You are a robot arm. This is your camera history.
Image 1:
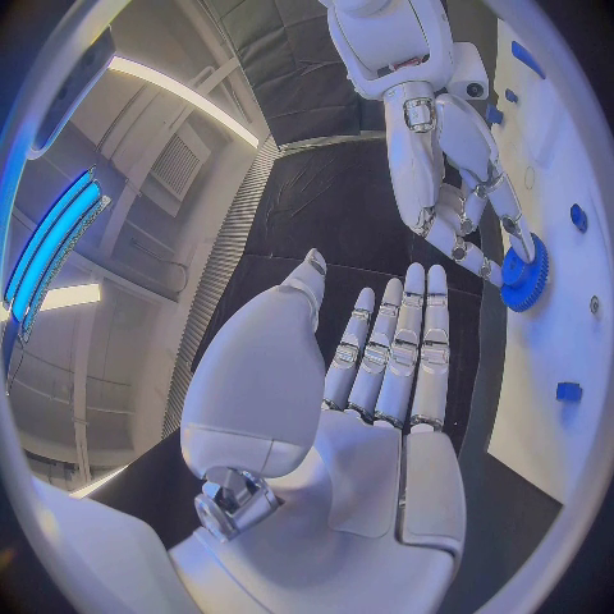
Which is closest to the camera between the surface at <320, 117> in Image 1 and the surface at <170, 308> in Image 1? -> surface at <320, 117> in Image 1
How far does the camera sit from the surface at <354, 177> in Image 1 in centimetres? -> 90.4
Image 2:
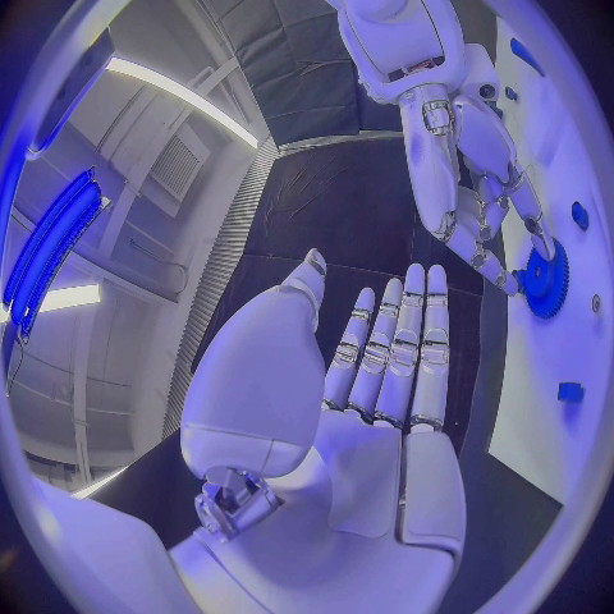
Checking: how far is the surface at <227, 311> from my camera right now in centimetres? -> 100.4
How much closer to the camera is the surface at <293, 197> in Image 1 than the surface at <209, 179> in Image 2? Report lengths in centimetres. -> 48.9
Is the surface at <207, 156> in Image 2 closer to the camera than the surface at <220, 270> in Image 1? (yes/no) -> No
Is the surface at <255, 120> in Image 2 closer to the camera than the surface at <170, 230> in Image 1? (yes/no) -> No
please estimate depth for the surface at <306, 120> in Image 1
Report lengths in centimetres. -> 103.0
